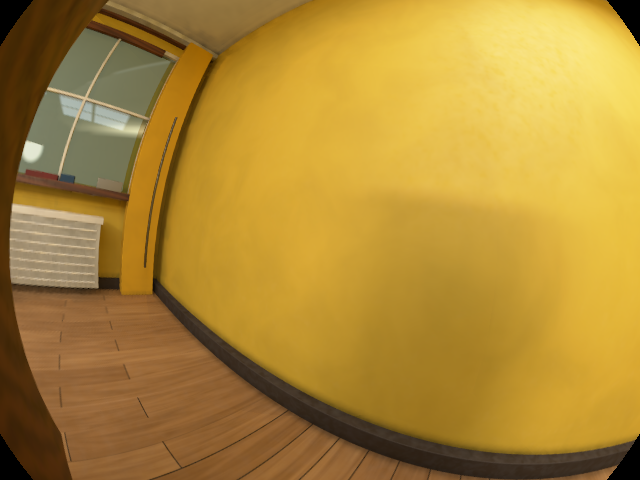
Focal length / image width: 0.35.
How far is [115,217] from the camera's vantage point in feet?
4.73

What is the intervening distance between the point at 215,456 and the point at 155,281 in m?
1.86

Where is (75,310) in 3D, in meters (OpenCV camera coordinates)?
(-1.696, 0.489, 0.835)

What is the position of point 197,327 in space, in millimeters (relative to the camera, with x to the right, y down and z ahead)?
(-770, 550, 1199)

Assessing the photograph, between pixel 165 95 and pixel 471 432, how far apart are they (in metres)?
2.96

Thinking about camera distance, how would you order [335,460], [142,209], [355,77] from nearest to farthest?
[335,460] < [355,77] < [142,209]

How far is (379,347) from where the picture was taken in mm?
687

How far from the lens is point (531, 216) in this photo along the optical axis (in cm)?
46.1

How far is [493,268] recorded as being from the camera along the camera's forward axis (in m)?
0.52

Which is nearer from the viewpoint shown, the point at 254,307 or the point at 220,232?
the point at 254,307

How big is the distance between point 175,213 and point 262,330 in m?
1.35

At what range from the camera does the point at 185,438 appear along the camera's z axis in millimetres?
464

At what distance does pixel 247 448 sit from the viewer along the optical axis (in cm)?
51.7

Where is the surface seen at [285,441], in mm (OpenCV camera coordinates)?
(-128, 747, 593)

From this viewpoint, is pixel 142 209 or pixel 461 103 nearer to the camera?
pixel 461 103

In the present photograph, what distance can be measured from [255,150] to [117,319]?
4.780ft

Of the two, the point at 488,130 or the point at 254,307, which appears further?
the point at 254,307

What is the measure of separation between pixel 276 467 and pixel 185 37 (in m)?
3.35

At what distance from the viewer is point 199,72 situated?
5.312 feet

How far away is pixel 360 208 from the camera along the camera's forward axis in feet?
2.54

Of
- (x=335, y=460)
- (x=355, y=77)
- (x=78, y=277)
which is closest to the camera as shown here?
(x=335, y=460)

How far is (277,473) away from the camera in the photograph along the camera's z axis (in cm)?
43.2

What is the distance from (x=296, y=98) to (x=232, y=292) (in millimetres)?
1072
